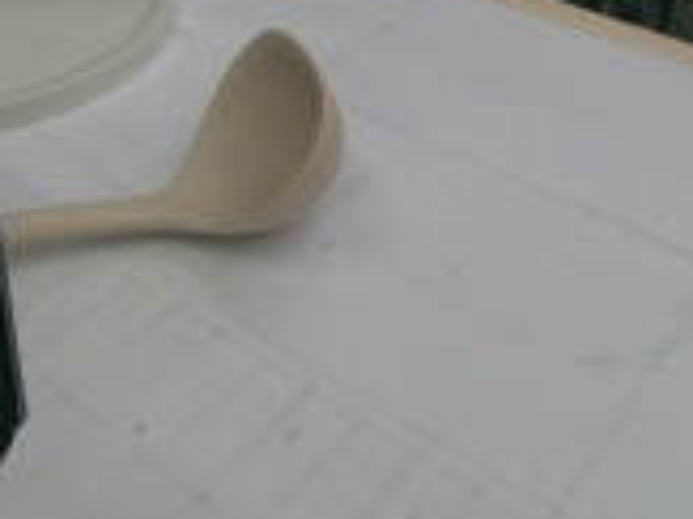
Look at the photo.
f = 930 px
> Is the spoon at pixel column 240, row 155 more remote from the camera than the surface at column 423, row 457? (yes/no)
yes
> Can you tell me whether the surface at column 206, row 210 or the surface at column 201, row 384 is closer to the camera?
surface at column 201, row 384
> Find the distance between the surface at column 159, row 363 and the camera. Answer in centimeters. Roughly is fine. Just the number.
29
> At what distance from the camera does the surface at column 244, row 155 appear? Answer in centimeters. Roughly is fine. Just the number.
33
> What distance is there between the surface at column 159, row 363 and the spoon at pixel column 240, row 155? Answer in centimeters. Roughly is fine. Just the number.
9
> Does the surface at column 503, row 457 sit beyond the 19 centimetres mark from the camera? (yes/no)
yes
